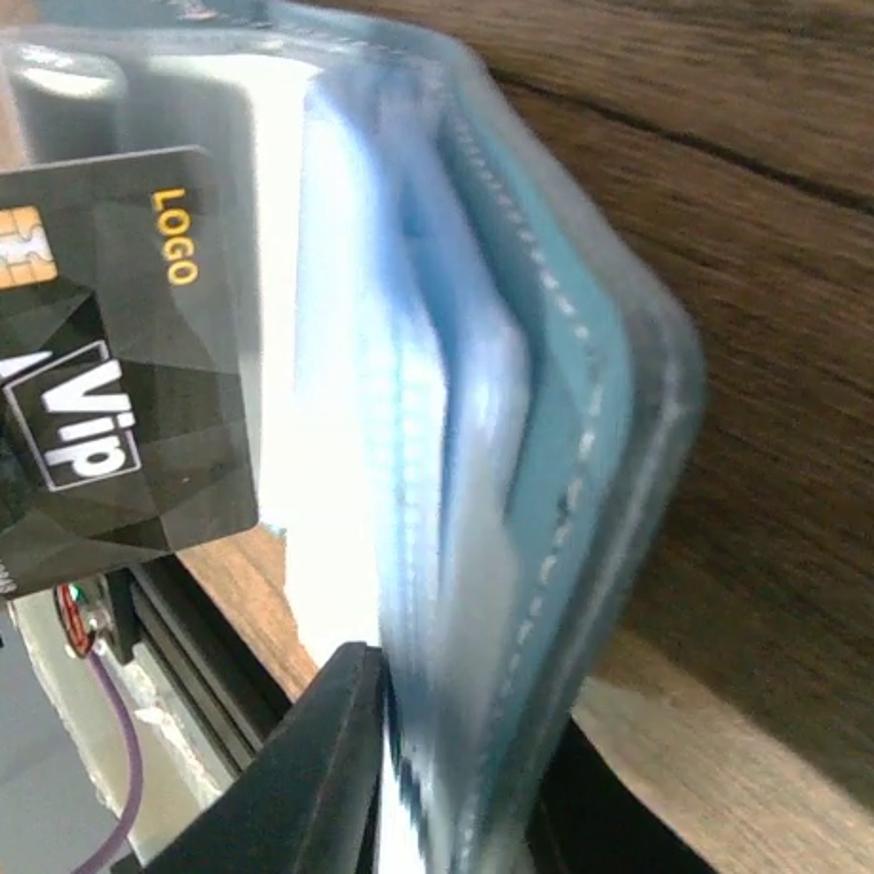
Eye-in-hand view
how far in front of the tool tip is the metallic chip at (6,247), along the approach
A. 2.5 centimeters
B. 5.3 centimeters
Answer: A
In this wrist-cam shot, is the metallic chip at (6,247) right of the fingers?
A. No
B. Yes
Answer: A
